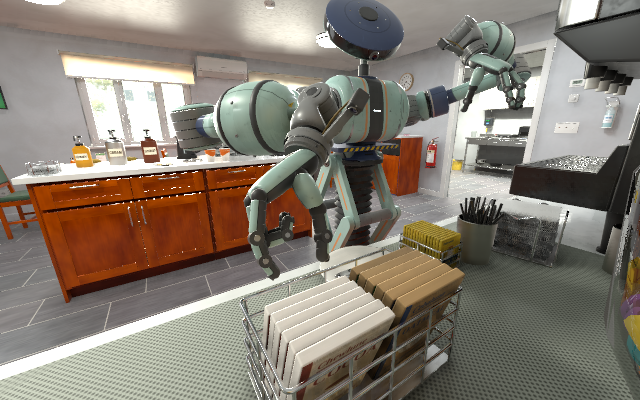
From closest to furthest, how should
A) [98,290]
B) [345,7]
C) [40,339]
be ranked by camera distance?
[345,7] < [40,339] < [98,290]

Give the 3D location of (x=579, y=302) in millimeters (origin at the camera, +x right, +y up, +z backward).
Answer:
(415, -164, -405)

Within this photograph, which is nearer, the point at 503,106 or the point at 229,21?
the point at 229,21

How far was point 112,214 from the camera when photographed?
182.4 centimetres

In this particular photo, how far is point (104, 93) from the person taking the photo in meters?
4.978

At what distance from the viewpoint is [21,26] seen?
3.092 m

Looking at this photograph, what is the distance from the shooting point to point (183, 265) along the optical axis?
7.329ft

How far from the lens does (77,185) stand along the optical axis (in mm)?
1682

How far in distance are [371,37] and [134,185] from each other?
1.892 meters

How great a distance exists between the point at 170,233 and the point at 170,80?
3156 millimetres

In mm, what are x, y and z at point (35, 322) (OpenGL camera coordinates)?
(-1834, -789, -1633)

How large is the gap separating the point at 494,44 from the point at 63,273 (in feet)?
8.690

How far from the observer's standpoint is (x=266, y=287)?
0.452 meters

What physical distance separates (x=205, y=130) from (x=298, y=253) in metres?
2.109

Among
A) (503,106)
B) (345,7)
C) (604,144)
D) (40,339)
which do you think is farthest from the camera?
(503,106)

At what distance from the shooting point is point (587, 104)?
2730 mm

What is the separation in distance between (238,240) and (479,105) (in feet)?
22.074

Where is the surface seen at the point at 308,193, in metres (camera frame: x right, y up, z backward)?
(-0.013, 0.008, -0.294)

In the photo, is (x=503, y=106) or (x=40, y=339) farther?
(x=503, y=106)

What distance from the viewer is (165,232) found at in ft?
6.673

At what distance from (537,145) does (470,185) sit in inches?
84.31

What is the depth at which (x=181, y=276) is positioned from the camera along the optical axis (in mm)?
2122

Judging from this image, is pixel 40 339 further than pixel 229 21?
No
